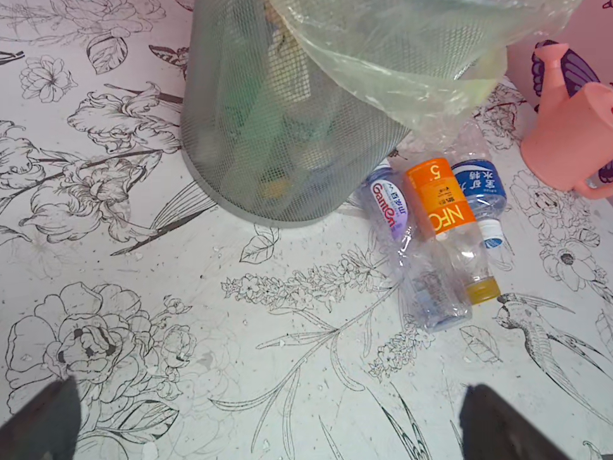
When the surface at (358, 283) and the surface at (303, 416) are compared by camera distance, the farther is the surface at (358, 283).
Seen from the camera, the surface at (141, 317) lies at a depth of 0.36 m.
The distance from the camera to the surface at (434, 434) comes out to 0.42 m.
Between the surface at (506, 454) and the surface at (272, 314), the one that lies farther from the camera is the surface at (272, 314).
